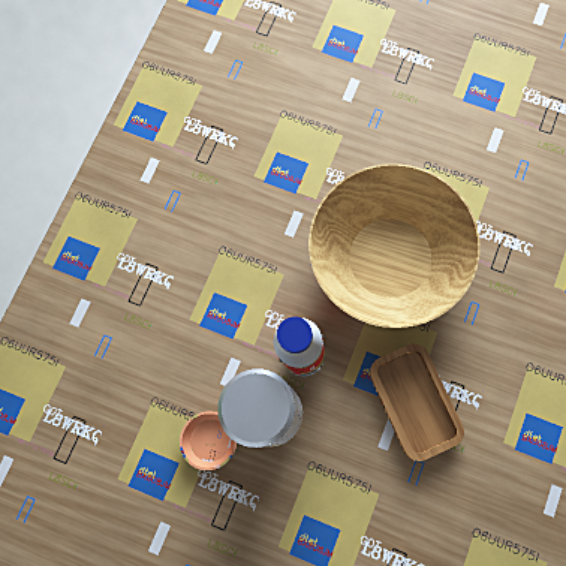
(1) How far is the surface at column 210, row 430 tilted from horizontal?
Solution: ~0°
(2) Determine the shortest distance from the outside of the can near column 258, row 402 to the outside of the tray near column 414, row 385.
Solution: ~3.0 inches
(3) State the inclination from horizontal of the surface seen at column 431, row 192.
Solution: ~56°
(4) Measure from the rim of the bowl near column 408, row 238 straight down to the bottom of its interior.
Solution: ~2.1 inches
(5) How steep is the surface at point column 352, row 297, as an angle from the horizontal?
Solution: ~49°
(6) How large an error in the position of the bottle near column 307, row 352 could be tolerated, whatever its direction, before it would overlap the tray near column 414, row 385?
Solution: ~1.9 inches
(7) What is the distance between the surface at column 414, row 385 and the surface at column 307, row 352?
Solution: ~5.9 inches
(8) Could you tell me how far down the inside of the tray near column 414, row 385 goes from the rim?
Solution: ~0.4 inches
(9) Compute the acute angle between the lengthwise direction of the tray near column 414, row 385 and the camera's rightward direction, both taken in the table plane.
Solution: ~67°
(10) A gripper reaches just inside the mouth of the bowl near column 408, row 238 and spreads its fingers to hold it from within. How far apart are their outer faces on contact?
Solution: ~6.6 inches
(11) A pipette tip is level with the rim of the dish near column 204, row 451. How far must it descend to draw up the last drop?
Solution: ~0.4 inches
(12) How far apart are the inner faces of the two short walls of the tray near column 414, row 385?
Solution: ~3.8 inches
